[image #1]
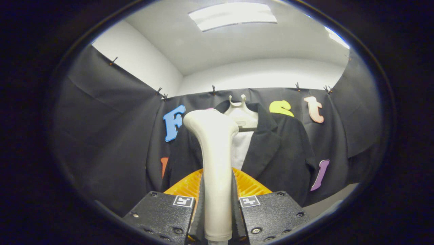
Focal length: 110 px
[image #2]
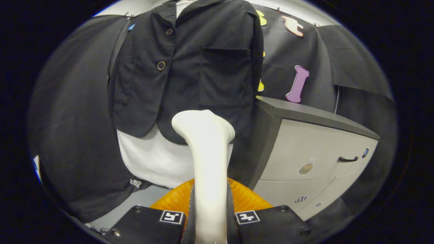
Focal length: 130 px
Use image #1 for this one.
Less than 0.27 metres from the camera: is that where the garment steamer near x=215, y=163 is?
yes

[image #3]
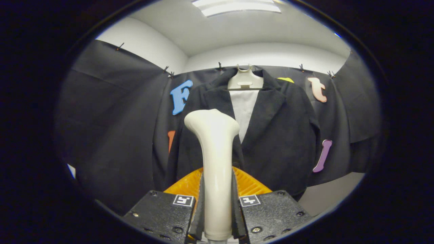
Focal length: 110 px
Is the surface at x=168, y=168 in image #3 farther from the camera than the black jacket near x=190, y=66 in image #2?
yes

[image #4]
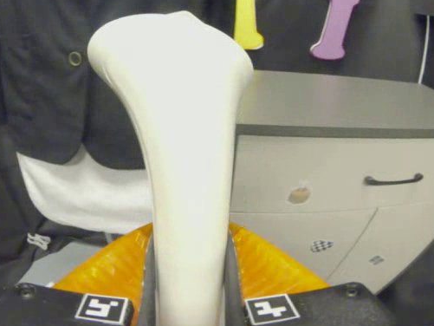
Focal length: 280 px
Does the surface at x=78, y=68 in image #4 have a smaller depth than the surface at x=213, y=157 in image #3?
no

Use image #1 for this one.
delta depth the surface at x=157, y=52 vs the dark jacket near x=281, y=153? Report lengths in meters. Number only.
1.128

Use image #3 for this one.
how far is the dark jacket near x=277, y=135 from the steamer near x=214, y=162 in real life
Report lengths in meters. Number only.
0.178

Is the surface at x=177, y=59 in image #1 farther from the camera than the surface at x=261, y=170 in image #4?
yes

